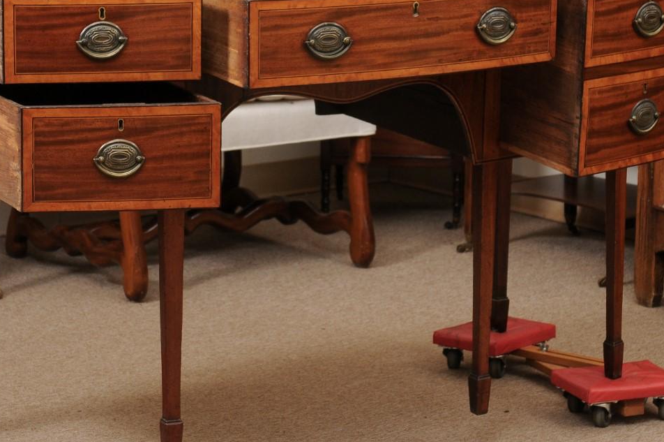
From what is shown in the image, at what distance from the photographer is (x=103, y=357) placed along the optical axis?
363cm

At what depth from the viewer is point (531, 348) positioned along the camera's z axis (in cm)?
355

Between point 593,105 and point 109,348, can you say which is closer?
point 593,105

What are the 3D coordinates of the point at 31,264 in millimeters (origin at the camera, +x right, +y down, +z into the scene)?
(-906, 131, 4477)

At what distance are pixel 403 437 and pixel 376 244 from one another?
165cm

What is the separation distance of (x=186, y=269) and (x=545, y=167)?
1539 mm

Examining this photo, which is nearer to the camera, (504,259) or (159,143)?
(159,143)

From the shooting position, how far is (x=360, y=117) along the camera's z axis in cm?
338

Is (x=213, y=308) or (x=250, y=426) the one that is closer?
(x=250, y=426)

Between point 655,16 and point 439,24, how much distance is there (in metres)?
0.49

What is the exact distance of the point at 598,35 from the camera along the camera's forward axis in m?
2.80

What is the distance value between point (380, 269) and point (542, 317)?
2.06 ft

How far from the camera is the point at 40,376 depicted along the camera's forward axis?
3.50m

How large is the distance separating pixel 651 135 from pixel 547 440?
68 cm

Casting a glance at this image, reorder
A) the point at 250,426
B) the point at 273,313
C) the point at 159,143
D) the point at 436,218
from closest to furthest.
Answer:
1. the point at 159,143
2. the point at 250,426
3. the point at 273,313
4. the point at 436,218

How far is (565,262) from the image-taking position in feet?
14.7

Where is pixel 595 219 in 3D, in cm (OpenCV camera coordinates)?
(84, -1, 480)

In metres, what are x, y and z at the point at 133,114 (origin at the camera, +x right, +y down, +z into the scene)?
(-0.33, -0.17, 2.45)

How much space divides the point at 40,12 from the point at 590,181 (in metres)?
2.76

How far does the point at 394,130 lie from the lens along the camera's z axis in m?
3.30

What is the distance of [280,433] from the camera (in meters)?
3.16

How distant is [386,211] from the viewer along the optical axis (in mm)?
5140

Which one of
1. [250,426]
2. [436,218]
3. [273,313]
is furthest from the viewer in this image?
[436,218]
